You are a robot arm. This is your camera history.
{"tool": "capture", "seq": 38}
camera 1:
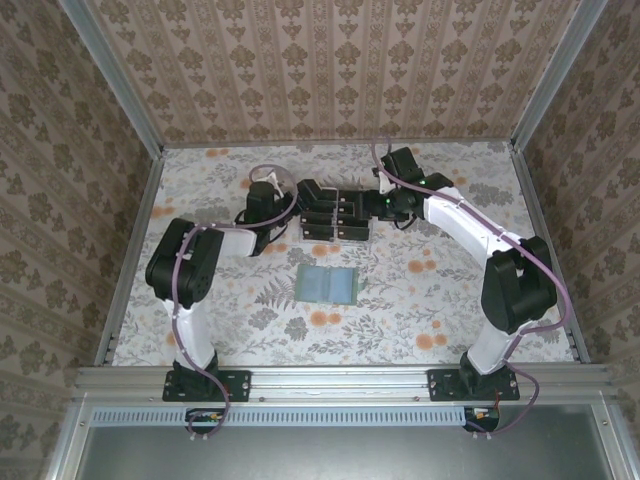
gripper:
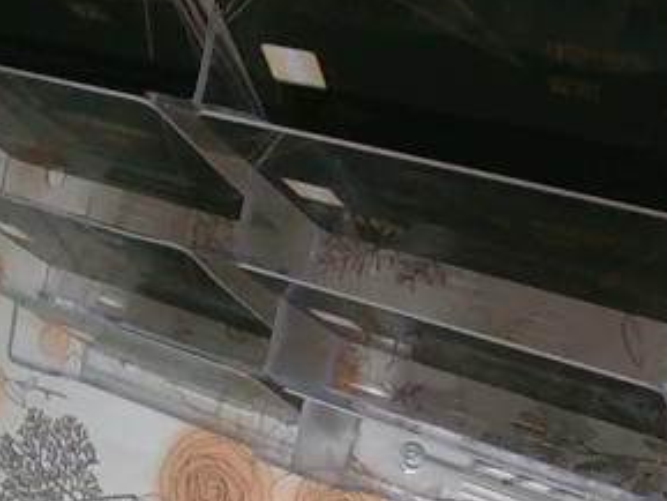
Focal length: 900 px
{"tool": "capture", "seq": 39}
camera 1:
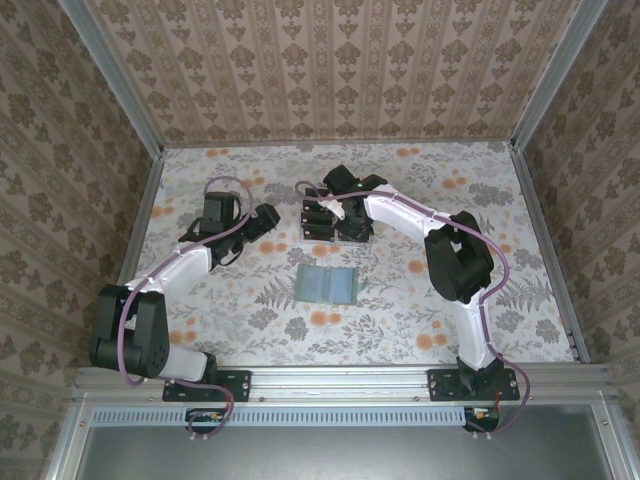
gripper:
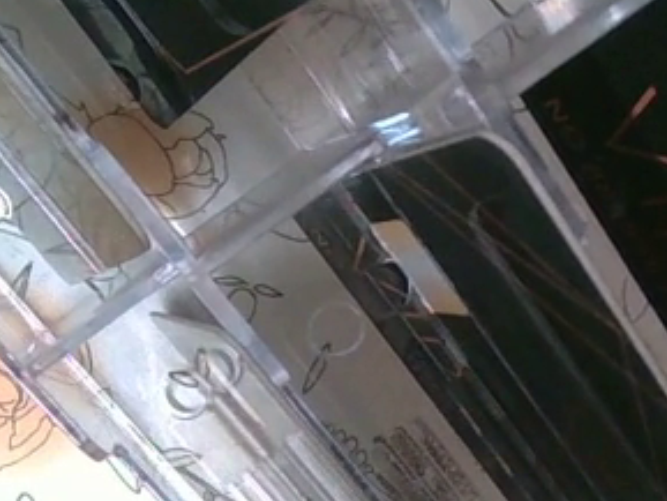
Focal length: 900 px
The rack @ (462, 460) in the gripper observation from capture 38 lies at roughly 0.231 metres from the camera.
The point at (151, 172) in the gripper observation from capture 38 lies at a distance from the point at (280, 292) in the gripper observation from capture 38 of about 0.037 metres.
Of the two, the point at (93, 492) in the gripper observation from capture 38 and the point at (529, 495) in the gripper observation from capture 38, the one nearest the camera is the point at (529, 495) in the gripper observation from capture 38.
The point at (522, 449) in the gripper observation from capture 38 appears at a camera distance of 0.224 metres.
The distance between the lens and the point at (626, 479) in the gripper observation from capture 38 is 0.210 metres.
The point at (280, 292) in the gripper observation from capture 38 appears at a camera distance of 0.202 metres.
